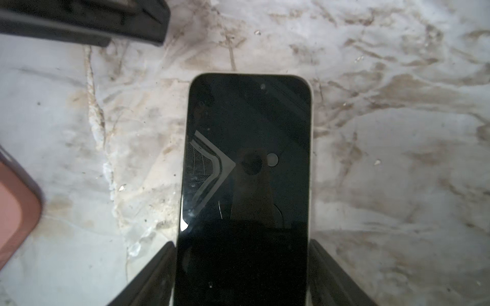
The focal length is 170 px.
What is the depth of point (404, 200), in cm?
9.6
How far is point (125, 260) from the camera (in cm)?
10.4
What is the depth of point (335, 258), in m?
0.096
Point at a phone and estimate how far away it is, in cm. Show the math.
Location: (242, 241)
Edges: (182, 189), (309, 193)
Size in the image = sqrt((309 - 182)^2 + (193 - 189)^2) = 127 px
Real size: about 7.3 cm
Depth = focal length * real size / size in the image = 170 * 7.3 / 127 = 9.8 cm
